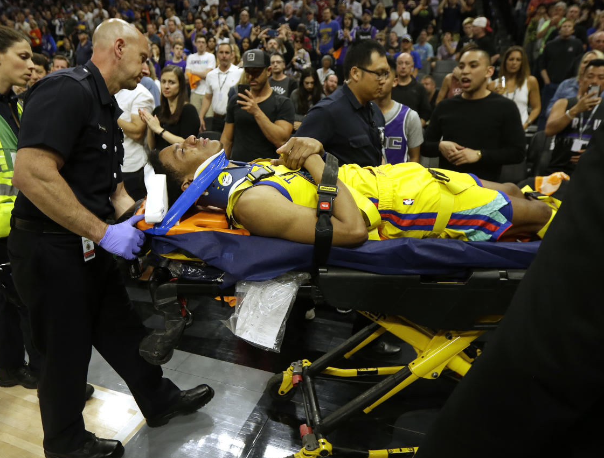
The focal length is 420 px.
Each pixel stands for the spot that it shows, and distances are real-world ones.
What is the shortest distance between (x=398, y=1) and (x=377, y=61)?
30.5 ft

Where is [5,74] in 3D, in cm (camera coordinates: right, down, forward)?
(-169, -88, 243)

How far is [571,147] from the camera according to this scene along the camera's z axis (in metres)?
3.38

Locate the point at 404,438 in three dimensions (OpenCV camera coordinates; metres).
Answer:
(0.56, 1.15, 2.29)

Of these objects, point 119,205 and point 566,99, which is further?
point 566,99

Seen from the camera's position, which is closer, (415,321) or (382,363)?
(415,321)

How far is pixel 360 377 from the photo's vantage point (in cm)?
252

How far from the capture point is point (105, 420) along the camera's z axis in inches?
95.6

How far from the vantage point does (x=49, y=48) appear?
12.2m

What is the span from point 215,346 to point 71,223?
1661 mm

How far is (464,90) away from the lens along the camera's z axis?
3.37 m

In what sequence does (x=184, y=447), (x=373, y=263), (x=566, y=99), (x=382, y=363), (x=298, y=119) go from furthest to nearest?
1. (x=298, y=119)
2. (x=566, y=99)
3. (x=382, y=363)
4. (x=184, y=447)
5. (x=373, y=263)

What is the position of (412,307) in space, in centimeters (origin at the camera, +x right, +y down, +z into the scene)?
(48, 34, 181)

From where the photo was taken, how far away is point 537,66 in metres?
6.44

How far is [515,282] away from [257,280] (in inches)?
42.9

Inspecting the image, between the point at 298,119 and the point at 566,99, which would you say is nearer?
the point at 566,99

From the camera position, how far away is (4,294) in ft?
8.64

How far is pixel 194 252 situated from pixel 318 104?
1418 millimetres

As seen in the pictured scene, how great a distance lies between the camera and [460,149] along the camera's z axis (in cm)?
317

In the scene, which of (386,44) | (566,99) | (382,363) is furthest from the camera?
(386,44)

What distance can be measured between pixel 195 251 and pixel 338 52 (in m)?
8.16

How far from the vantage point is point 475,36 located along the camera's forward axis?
260 inches

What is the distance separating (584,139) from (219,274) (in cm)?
314
